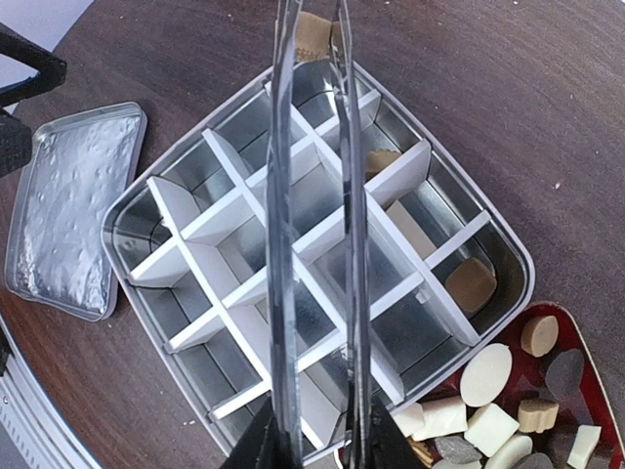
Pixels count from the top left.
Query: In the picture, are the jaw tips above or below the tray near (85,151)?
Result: In the picture, the jaw tips are below the tray near (85,151).
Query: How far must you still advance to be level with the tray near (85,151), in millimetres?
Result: Looking down the gripper's axis, the fingertips are behind the tray near (85,151) by 203 millimetres.
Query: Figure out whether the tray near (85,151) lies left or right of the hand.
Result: To bring the tool in line with the tray near (85,151), nudge it left.
